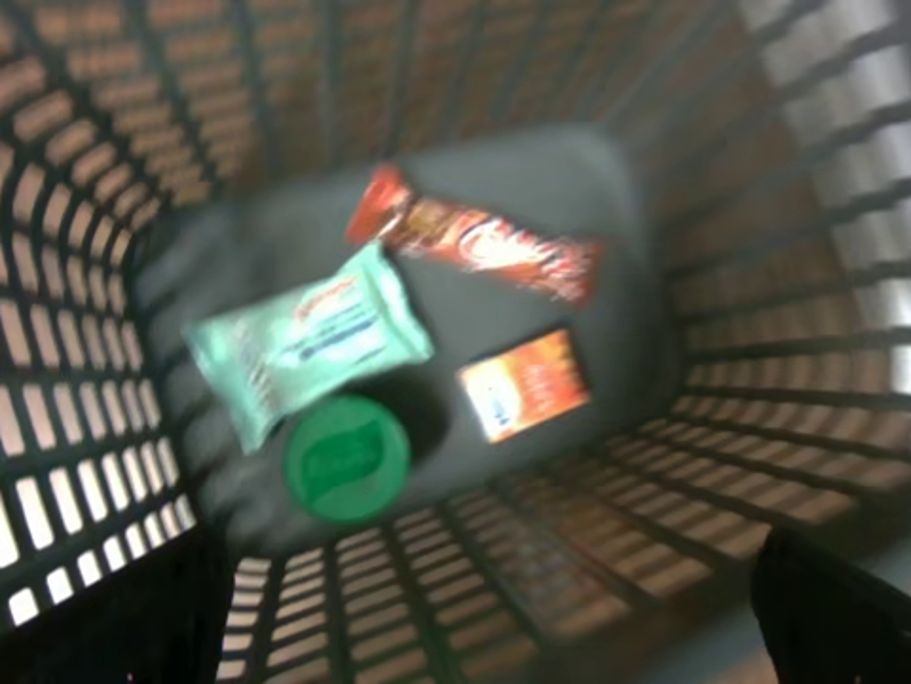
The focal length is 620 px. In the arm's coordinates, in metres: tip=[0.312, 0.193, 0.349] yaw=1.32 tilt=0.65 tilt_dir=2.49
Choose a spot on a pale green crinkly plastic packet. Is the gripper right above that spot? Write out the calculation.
Pale green crinkly plastic packet: pixel (334, 331)
Spot straight below the gripper: (355, 463)
Error right in the picture ≈ -0.012 m
Error up in the picture ≈ 0.078 m
Picture right, in the arm's axes = (cos(yaw), sin(yaw)) = (cos(1.32), sin(1.32)) = (0.248, 0.969)
Picture up, in the arm's axes = (-sin(yaw), cos(yaw)) = (-0.969, 0.248)
Move = error right × picture right + error up × picture up = -0.012 × (0.248, 0.969) + 0.078 × (-0.969, 0.248) = (-0.079, 0.008) m
New position = tip + move = (0.312, 0.193) + (-0.079, 0.008) = (0.233, 0.201) m
Length of the move = √((-0.079)² + 0.008²) = 0.079 m
Lined up (within 0.02 m)? 0.079 ≥ 0.02, so no
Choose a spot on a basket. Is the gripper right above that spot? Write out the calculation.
Basket: pixel (836, 367)
Spot straight below the gripper: (355, 463)
Error right in the picture ≈ 0.249 m
Error up in the picture ≈ 0.053 m
Picture right, in the arm's axes = (cos(yaw), sin(yaw)) = (cos(1.32), sin(1.32)) = (0.248, 0.969)
Picture up, in the arm's axes = (-sin(yaw), cos(yaw)) = (-0.969, 0.248)
Move = error right × picture right + error up × picture up = 0.249 × (0.248, 0.969) + 0.053 × (-0.969, 0.248) = (0.010, 0.254) m
New position = tip + move = (0.312, 0.193) + (0.010, 0.254) = (0.322, 0.447) m
Length of the move = √(0.010² + 0.254²) = 0.254 m
Lined up (within 0.02 m)? 0.254 ≥ 0.02, so no
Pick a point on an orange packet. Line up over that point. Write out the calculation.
Orange packet: pixel (524, 386)
Spot straight below the gripper: (355, 463)
Error right in the picture ≈ 0.111 m
Error up in the picture ≈ 0.046 m
Picture right, in the arm's axes = (cos(yaw), sin(yaw)) = (cos(1.32), sin(1.32)) = (0.248, 0.969)
Picture up, in the arm's axes = (-sin(yaw), cos(yaw)) = (-0.969, 0.248)
Move = error right × picture right + error up × picture up = 0.111 × (0.248, 0.969) + 0.046 × (-0.969, 0.248) = (-0.017, 0.119) m
New position = tip + move = (0.312, 0.193) + (-0.017, 0.119) = (0.295, 0.312) m
Length of the move = √((-0.017)² + 0.119²) = 0.120 m
Already lined up (within 0.02 m)? 0.120 ≥ 0.02, so no
